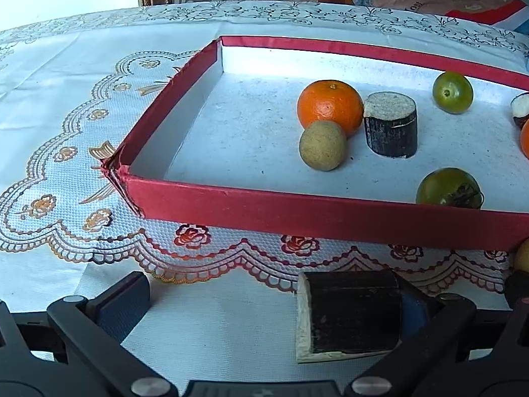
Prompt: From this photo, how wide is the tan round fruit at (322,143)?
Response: About 26 millimeters.

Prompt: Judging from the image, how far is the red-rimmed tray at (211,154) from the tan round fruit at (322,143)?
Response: About 70 millimeters.

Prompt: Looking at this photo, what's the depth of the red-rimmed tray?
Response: About 231 millimeters.

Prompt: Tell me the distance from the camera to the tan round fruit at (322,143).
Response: About 203 millimeters.

